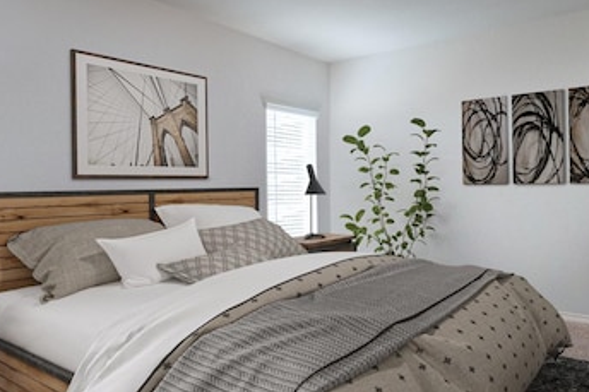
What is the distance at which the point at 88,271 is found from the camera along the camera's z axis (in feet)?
8.78

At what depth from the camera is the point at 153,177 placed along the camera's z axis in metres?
3.79

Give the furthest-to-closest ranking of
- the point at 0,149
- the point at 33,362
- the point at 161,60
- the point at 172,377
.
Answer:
the point at 161,60 > the point at 0,149 > the point at 33,362 > the point at 172,377

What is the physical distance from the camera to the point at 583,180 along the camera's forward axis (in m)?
4.19

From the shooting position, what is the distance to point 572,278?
169 inches

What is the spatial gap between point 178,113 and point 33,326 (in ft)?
6.82

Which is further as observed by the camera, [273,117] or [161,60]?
[273,117]

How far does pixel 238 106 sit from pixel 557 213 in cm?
291

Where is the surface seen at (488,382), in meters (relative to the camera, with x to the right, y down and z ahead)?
(0.73, 0.70, 1.92)

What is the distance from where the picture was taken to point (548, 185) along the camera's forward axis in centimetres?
436

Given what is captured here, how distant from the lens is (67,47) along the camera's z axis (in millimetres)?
3241

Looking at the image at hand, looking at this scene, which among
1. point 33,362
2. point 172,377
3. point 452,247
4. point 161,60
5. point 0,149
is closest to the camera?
point 172,377

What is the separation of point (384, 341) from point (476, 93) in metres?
3.55

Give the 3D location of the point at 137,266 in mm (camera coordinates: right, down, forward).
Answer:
(-855, 379, 2724)

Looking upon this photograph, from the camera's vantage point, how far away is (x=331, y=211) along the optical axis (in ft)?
18.7

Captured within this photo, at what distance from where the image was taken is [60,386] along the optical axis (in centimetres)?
211

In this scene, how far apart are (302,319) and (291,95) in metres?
3.64

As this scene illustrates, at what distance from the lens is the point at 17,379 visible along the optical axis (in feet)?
7.93

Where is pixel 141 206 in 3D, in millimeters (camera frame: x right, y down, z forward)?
(-1106, 70, 3592)

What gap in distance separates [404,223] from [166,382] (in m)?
3.90

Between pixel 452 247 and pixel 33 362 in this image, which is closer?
pixel 33 362

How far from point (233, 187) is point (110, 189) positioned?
1.22 meters

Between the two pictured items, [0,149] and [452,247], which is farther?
[452,247]
